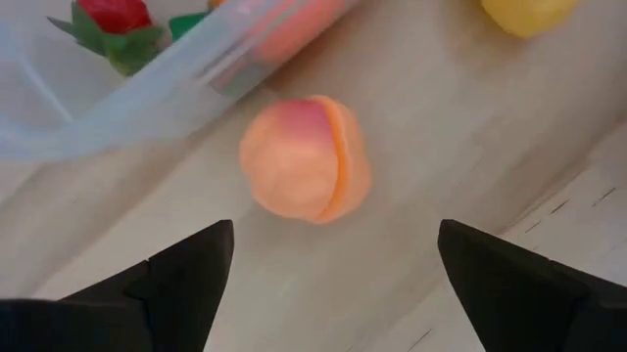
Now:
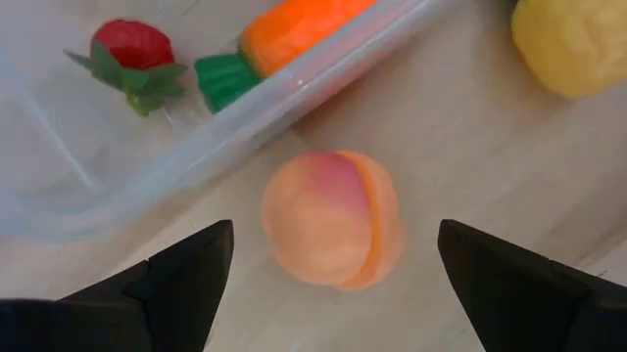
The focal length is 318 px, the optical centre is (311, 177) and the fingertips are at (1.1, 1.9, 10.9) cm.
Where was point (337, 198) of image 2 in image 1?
[305, 137]
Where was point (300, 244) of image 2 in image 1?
[274, 183]
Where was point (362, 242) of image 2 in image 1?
[330, 176]
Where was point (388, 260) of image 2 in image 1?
[356, 193]
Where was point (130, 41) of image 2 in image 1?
[108, 6]
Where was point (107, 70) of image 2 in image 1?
[88, 36]
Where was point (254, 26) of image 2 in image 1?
out of view
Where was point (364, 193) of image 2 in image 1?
[331, 131]
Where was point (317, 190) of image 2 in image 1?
[288, 132]
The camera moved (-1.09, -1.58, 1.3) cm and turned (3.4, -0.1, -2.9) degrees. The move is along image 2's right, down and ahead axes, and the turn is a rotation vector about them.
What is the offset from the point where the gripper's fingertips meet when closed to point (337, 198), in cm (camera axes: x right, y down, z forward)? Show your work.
In image 1: (305, 137)
Lens distortion: small
Corrected for the turn = (305, 137) rotated by (-3.4, 0.1, 2.9) degrees = (307, 156)
Shift in y = 156 - 198 = -42 px
Pixels from centre = 156 - 177 = -21 px
Depth = (focal length × move down - pixels from centre × move ahead) / shift = (318 × (-1.58) - (-21) × 1.3) / (-42) = (-502.44 - (-27.3)) / (-42) = -475.14 / (-42) = 11.3 cm
Right of the camera = (x - centre x) × depth / focal length = (337 - 311) × 11.3 / 318 = 0.9 cm
Down from the camera = (y - centre y) × depth / focal length = (198 - 177) × 11.3 / 318 = 0.7 cm
Offset = (right, down, depth) - fingertips = (0.9, 0.7, 11.3) - (1.1, 1.9, 10.9) = (-0.2, -1.2, 0.4) cm
Between the fingers? maybe
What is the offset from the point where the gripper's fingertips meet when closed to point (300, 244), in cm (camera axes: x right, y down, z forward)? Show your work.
In image 1: (274, 183)
Lens distortion: small
Corrected for the turn = (274, 183) rotated by (-3.4, 0.1, 2.9) degrees = (274, 200)
Shift in y = 200 - 244 = -44 px
Pixels from centre = 200 - 177 = 23 px
Depth = (focal length × move down - pixels from centre × move ahead) / shift = (318 × (-1.58) - 23 × 1.3) / (-44) = (-502.44 - 29.9) / (-44) = -532.34 / (-44) = 12.1 cm
Right of the camera = (x - centre x) × depth / focal length = (300 - 311) × 12.1 / 318 = -0.4 cm
Down from the camera = (y - centre y) × depth / focal length = (244 - 177) × 12.1 / 318 = 2.5 cm
Offset = (right, down, depth) - fingertips = (-0.4, 2.5, 12.1) - (1.1, 1.9, 10.9) = (-1.5, 0.6, 1.2) cm
Between the fingers? maybe
